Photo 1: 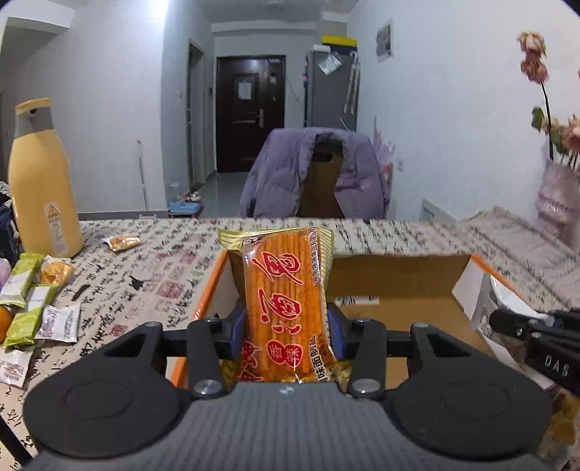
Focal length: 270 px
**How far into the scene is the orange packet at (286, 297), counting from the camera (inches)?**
5.0 inches

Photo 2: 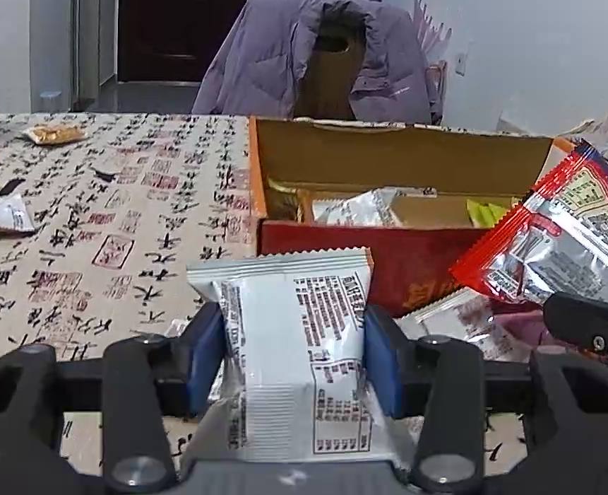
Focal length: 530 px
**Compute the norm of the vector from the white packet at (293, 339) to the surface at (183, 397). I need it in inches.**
1.8 inches

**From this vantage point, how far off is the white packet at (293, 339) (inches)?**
5.5 inches

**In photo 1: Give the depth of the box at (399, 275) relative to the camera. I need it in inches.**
12.5 inches

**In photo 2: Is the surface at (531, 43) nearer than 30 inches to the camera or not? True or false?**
False

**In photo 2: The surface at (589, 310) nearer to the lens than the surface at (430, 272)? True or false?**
True

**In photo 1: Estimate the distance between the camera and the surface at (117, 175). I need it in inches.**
92.3 inches

